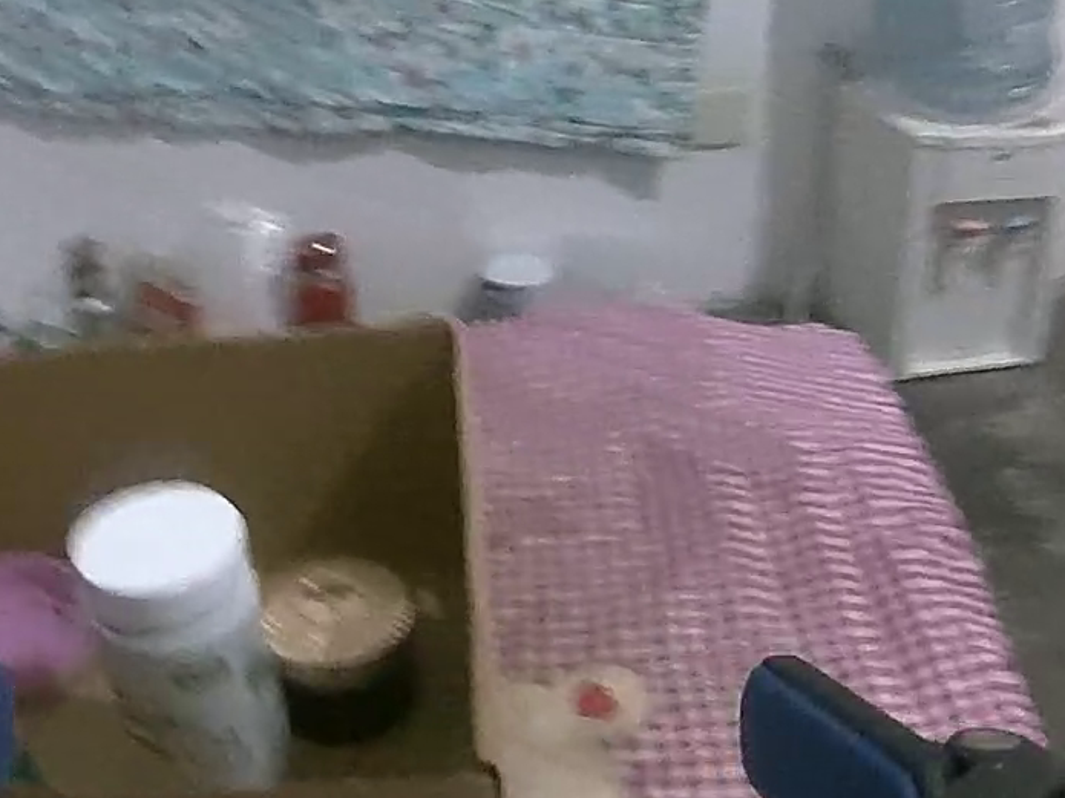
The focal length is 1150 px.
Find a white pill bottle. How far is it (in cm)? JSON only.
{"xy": [167, 570], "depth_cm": 33.8}
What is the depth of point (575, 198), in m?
1.637
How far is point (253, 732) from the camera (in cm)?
37.8
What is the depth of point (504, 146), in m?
1.609
